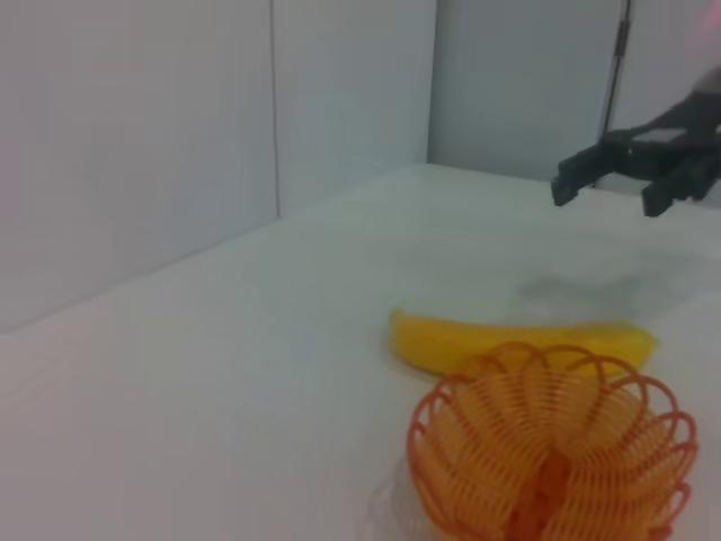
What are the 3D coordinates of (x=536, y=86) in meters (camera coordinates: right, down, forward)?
(0.242, -0.247, 0.909)

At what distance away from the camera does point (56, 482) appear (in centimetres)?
36.3

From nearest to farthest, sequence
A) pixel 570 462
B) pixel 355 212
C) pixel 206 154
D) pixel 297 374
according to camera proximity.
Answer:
pixel 570 462 → pixel 297 374 → pixel 206 154 → pixel 355 212

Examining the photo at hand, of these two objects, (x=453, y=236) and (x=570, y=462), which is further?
(x=453, y=236)

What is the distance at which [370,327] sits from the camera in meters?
0.530

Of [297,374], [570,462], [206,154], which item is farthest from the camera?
[206,154]

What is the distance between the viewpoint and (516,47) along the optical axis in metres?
0.907

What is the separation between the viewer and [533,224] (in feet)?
2.503

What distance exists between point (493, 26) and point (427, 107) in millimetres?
139

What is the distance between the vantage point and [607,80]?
33.78 inches

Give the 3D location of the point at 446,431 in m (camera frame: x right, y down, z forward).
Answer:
(0.049, 0.082, 0.359)

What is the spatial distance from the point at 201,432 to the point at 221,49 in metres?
0.362

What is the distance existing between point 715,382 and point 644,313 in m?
0.104

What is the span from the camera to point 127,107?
0.546m

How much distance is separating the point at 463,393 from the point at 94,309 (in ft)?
1.045

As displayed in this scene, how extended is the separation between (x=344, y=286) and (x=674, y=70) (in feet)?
1.674

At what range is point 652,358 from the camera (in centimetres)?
49.3

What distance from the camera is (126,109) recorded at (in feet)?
1.790

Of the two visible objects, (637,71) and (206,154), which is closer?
(206,154)

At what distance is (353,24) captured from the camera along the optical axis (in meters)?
0.777

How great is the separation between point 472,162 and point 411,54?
7.12 inches

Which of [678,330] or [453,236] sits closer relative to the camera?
[678,330]

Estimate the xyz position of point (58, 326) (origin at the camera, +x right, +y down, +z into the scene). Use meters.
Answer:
(-0.222, 0.040, 0.522)
